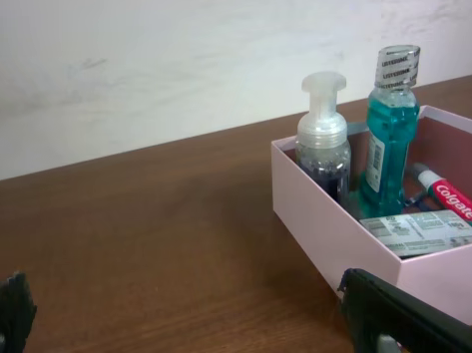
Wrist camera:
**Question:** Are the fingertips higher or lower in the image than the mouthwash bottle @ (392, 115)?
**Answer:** lower

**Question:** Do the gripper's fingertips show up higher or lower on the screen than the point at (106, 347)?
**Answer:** higher

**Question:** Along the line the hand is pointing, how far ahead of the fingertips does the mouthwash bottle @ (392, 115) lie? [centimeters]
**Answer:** 21.4 cm

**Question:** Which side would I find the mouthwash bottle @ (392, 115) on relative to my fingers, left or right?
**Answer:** right

